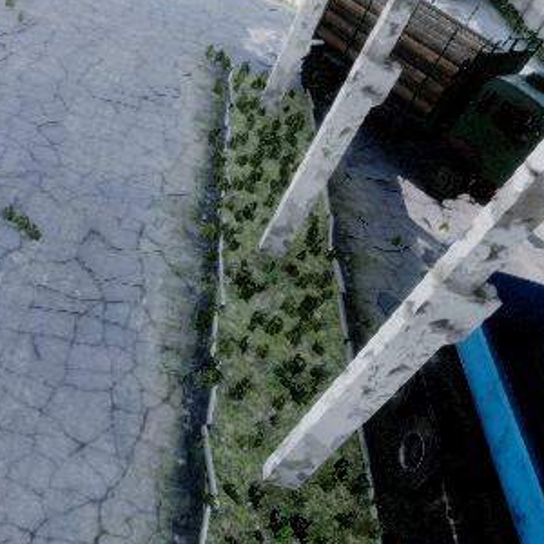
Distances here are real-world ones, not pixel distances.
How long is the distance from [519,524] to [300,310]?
585cm

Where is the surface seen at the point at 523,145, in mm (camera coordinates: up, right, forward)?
(3440, 6717, 18270)

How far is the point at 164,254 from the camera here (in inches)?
503

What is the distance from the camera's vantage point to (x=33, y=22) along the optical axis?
1799cm

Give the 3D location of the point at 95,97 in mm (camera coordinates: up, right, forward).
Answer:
(5031, -5139, 16312)

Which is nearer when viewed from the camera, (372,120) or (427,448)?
(427,448)

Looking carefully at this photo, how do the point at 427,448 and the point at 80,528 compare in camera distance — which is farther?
the point at 427,448

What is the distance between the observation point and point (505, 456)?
8.97 meters

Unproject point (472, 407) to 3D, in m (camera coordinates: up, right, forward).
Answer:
(-2.36, 3.30, 10.79)

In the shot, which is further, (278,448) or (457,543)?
(278,448)

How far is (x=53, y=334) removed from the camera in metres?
10.0

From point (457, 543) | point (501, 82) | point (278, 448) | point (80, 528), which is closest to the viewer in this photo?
point (80, 528)

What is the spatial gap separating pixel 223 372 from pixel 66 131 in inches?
314

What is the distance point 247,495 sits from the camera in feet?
31.0

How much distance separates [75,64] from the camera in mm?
17257

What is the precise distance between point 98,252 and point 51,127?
470 centimetres

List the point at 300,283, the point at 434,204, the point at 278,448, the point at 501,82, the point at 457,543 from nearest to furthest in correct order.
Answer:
1. the point at 457,543
2. the point at 278,448
3. the point at 300,283
4. the point at 501,82
5. the point at 434,204

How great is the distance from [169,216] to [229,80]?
8079 mm

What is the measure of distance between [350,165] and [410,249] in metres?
3.70

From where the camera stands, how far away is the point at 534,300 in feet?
39.4

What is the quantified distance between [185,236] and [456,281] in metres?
7.87

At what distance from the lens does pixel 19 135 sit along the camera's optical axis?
13.7 metres

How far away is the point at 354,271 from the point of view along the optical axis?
1521 centimetres
